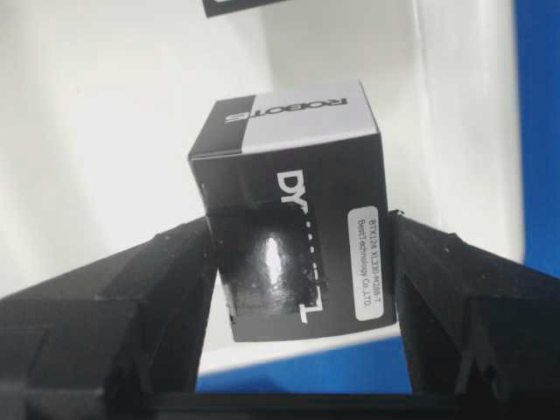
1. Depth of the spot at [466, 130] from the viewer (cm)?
23 centimetres.
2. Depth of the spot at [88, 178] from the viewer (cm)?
25 centimetres.
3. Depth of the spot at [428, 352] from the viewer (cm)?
12 centimetres.
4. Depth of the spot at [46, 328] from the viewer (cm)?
8 centimetres.
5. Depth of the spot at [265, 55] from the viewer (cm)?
23 centimetres.
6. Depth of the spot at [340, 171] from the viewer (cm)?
13 centimetres.
